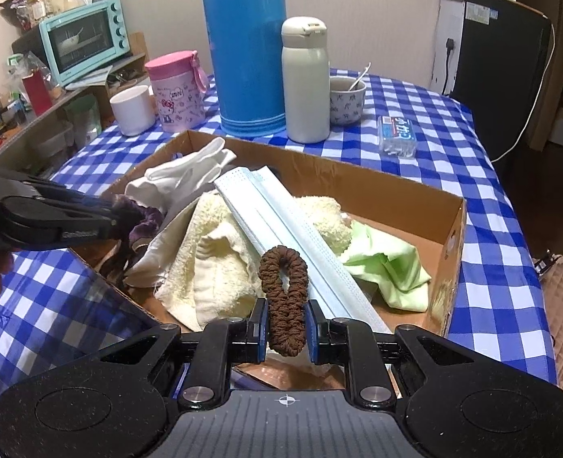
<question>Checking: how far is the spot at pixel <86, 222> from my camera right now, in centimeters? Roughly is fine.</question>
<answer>The distance between the lens and the spot at pixel <86, 222> is 17 cm.</answer>
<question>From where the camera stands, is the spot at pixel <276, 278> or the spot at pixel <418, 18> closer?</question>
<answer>For the spot at pixel <276, 278> versus the spot at pixel <418, 18>, closer to the camera is the spot at pixel <276, 278>.</answer>
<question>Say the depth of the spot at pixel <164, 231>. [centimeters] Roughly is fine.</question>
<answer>Relative to the camera, the spot at pixel <164, 231> sits at a depth of 25 cm.</answer>
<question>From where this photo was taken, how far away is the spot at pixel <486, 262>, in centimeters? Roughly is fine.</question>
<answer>The spot at pixel <486, 262> appears at a camera distance of 27 cm.</answer>
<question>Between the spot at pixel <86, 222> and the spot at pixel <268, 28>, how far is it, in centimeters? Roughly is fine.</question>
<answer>The distance separating the spot at pixel <268, 28> and the spot at pixel <86, 222> is roughly 36 cm.</answer>
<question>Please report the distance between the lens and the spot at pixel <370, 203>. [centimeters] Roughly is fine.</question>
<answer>Seen from the camera, the spot at pixel <370, 203> lies at a depth of 30 cm.</answer>
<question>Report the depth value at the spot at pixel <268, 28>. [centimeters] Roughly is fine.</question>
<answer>The spot at pixel <268, 28> lies at roughly 37 cm from the camera.</answer>
